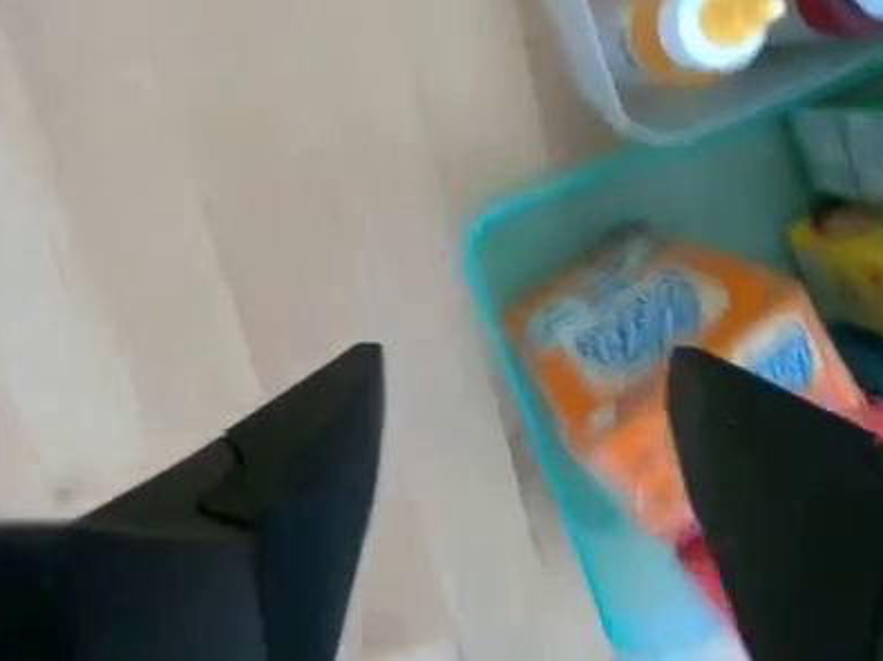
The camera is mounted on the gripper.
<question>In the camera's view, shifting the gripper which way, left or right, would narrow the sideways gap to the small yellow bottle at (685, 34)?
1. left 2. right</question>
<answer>2</answer>
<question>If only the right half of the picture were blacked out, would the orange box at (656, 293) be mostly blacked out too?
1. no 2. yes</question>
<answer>2</answer>
